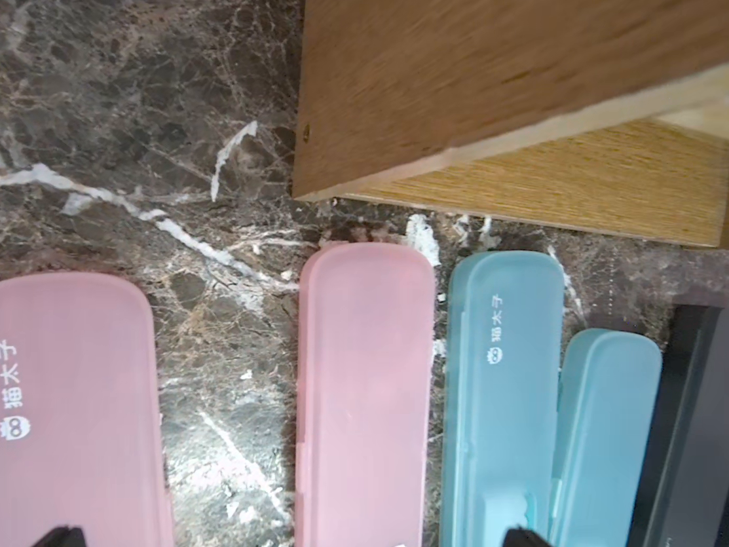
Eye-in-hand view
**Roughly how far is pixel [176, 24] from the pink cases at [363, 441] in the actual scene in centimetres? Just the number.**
21.3

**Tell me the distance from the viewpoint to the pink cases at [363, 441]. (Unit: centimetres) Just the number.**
23.5

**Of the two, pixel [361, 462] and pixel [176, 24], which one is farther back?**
pixel [361, 462]

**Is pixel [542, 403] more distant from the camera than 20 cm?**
Yes.

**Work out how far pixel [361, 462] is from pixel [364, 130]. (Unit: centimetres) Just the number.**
16.1

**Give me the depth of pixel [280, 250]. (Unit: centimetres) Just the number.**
22.5

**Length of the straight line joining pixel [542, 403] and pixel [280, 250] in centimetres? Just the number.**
19.3

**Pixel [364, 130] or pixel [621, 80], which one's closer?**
pixel [621, 80]

